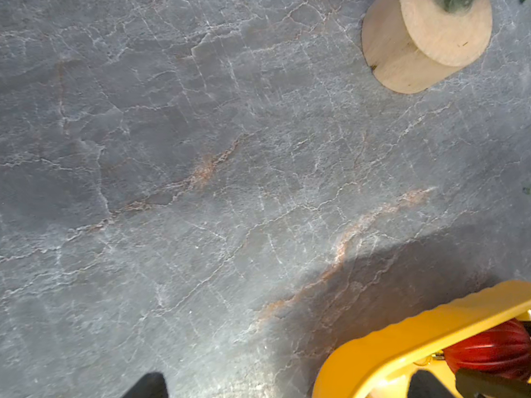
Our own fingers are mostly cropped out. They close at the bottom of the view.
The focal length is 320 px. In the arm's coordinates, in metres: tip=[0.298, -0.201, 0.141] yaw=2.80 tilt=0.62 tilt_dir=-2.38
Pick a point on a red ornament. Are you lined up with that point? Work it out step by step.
Red ornament: at (496, 351)
Going straight down, the gripper lands at: (224, 305)
Gap right in the picture ≈ 0.154 m
Gap up in the picture ≈ -0.023 m
Picture right, in the arm's axes = (cos(yaw), sin(yaw)) = (cos(2.80), sin(2.80)) = (-0.942, 0.335)
Picture up, in the arm's axes = (-sin(yaw), cos(yaw)) = (-0.335, -0.942)
Move = gap right * picture right + gap up * picture up = 0.154 * (-0.942, 0.335) + (-0.023) * (-0.335, -0.942) = (-0.137, 0.073) m
Target = tip + move = (0.298, -0.201) + (-0.137, 0.073) = (0.161, -0.128) m
Distance to move = sqrt((-0.137)^2 + 0.073^2) = 0.155 m
Lined up (within 0.02 m)? 0.155 >= 0.02, so no
